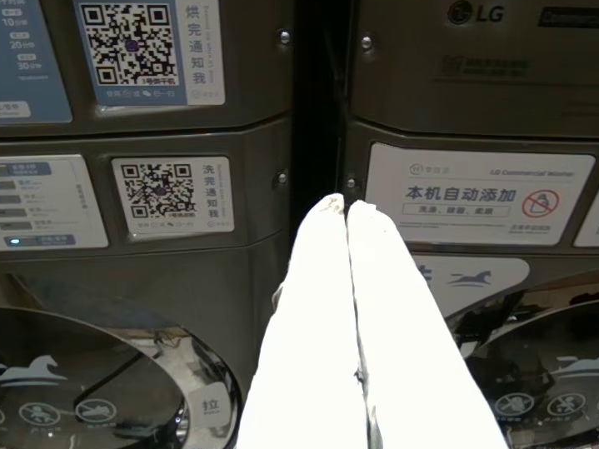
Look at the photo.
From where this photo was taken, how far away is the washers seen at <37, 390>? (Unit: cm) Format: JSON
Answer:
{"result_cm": 68.9}
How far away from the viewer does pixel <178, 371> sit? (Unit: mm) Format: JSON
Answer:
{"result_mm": 670}
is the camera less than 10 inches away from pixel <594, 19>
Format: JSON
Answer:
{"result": false}
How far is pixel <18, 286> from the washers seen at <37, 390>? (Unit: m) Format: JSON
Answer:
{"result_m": 0.201}
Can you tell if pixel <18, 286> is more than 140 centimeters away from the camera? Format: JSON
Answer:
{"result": false}
